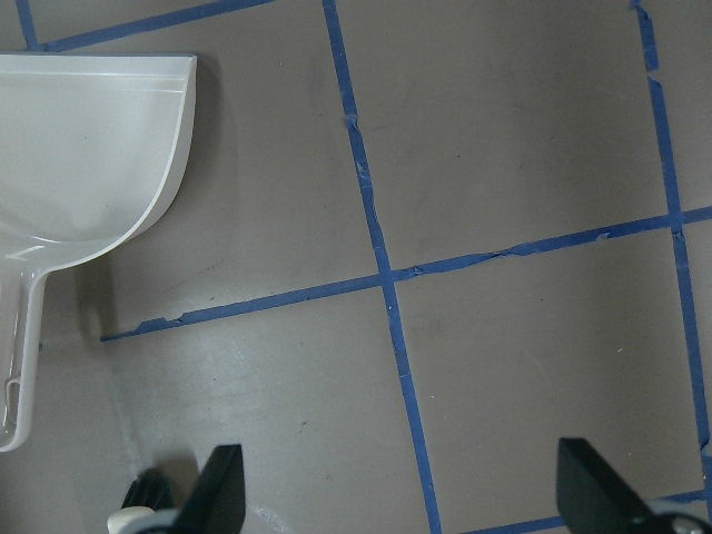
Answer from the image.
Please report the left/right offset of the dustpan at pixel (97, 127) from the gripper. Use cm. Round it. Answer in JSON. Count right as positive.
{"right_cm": -23}
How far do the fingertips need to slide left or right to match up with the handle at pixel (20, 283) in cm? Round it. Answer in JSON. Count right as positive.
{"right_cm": -26}
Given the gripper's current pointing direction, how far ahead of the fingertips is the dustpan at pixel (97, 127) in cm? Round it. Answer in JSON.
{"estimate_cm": 28}
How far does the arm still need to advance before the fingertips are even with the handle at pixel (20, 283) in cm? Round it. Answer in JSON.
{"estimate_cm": 22}
